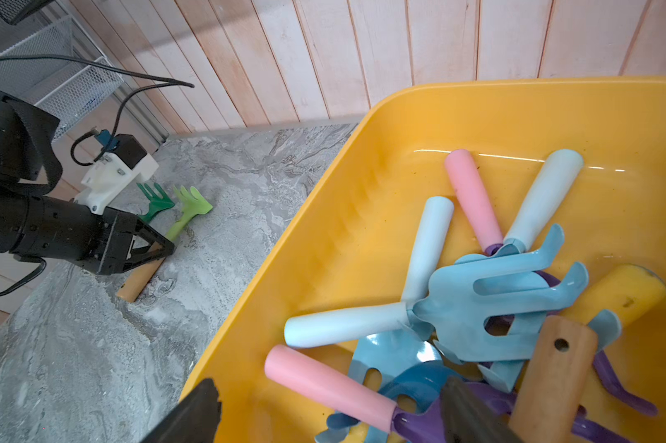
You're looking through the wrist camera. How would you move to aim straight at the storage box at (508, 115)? Jog 0.158 m to the right and 0.067 m up.
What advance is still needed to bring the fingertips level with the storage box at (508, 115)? Roughly 0.208 m ahead of the tips.
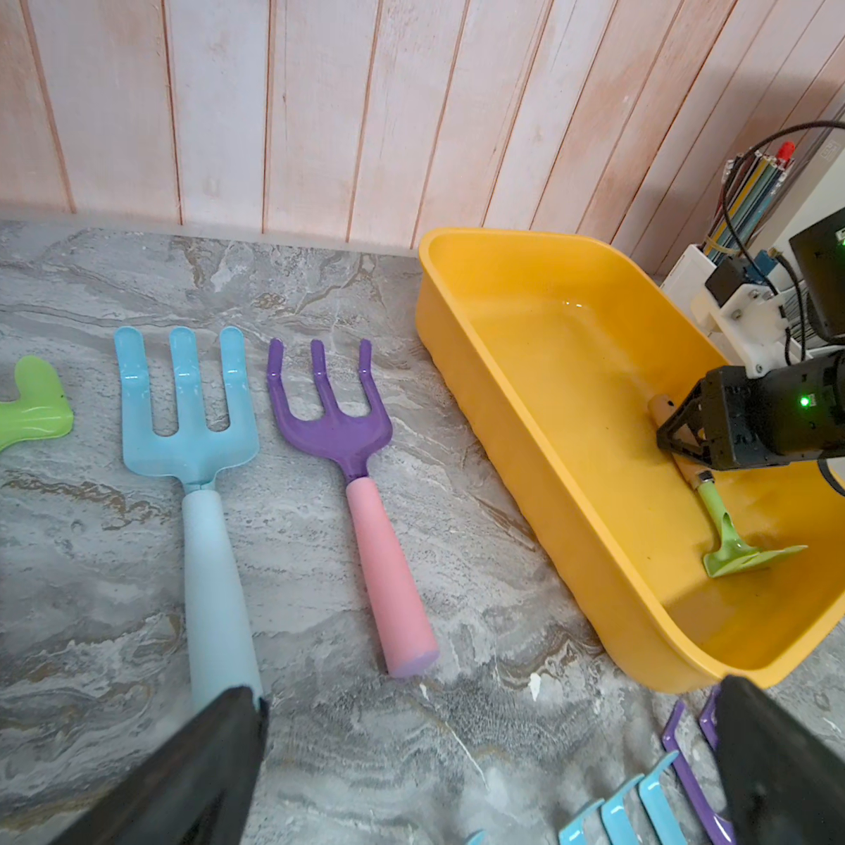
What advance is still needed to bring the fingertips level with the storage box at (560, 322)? Roughly 0.398 m ahead of the tips.
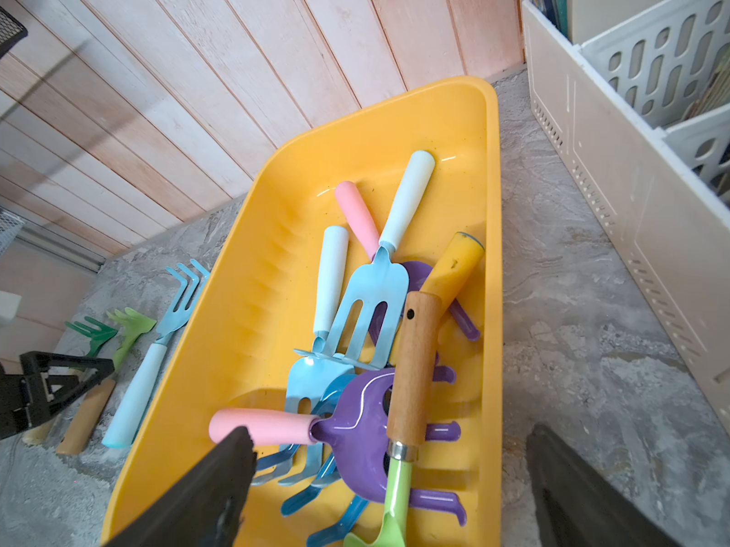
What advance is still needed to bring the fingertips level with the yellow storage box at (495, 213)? Roughly 0.101 m ahead of the tips.
